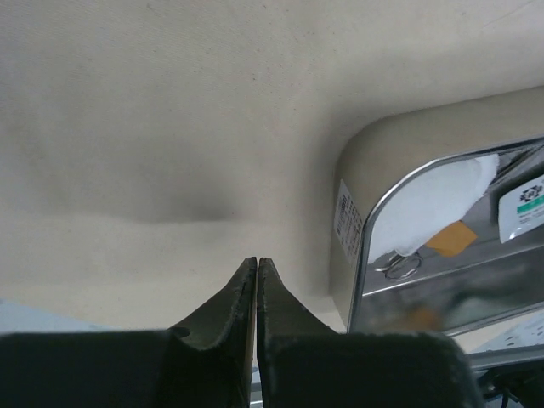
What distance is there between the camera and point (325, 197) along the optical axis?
0.173 metres

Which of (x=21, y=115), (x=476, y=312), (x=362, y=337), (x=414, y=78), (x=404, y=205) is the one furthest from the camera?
(x=476, y=312)

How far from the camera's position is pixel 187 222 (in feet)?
0.526

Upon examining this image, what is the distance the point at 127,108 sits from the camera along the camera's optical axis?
0.120m

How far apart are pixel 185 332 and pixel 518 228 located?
242 mm

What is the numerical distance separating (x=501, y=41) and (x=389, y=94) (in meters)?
0.052

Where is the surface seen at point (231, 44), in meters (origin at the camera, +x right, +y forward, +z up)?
(-0.016, 0.115, 0.057)

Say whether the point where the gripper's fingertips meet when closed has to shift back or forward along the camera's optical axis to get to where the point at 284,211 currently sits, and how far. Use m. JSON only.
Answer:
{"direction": "forward", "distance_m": 0.023}

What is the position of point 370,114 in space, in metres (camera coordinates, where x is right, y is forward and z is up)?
(0.041, 0.147, 0.041)

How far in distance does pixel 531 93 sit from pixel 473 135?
0.063 m

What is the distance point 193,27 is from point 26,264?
0.132 metres

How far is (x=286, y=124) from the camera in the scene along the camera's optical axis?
14.0 cm

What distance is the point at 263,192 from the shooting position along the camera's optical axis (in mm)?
160

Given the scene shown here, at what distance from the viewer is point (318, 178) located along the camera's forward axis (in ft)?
0.537

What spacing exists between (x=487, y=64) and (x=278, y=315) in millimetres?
145

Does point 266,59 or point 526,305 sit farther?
point 526,305

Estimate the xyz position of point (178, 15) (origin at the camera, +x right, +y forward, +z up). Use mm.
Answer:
(-32, 106, 62)

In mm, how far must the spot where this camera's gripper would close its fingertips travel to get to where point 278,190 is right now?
36

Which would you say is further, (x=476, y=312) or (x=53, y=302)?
(x=476, y=312)

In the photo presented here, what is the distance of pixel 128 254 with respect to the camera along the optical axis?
0.164 m

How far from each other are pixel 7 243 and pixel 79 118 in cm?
7.2

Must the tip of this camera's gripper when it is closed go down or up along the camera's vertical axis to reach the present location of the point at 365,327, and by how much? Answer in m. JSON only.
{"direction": "down", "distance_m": 0.060}

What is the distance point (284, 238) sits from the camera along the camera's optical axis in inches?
7.28

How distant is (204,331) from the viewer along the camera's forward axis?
71mm

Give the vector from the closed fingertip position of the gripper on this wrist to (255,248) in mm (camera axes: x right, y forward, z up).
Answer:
(-4, 36, 1)

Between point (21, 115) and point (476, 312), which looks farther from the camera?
point (476, 312)

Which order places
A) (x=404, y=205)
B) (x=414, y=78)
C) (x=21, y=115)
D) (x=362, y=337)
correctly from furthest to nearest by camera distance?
(x=404, y=205) → (x=414, y=78) → (x=21, y=115) → (x=362, y=337)
